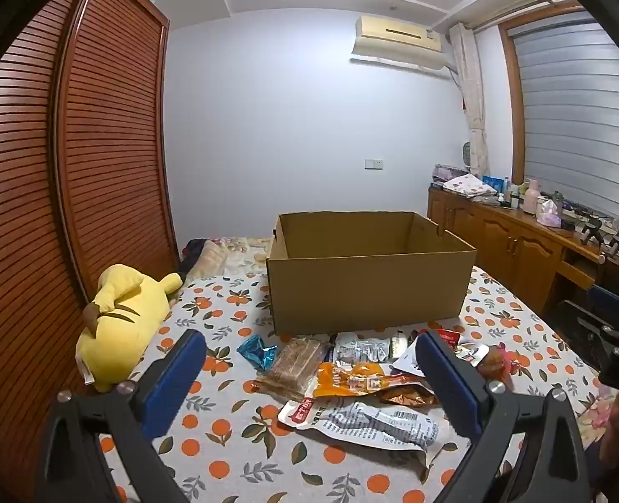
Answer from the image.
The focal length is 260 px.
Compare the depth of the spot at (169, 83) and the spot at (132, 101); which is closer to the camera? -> the spot at (132, 101)
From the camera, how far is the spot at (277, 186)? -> 2.17 m
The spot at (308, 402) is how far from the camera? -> 0.24 m
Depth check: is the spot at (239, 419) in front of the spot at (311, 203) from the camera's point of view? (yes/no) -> yes
